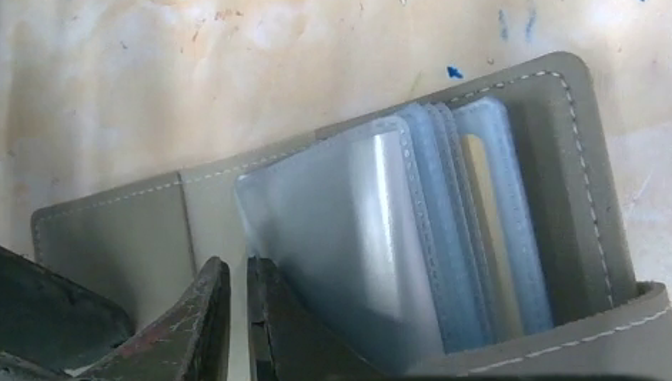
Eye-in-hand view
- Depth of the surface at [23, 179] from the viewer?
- ~0.188 m
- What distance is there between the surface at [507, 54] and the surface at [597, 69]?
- ~0.018 m
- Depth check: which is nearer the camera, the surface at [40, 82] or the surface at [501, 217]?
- The surface at [501, 217]
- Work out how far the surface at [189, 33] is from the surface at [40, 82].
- ~0.057 m
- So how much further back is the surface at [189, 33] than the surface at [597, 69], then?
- ~0.035 m
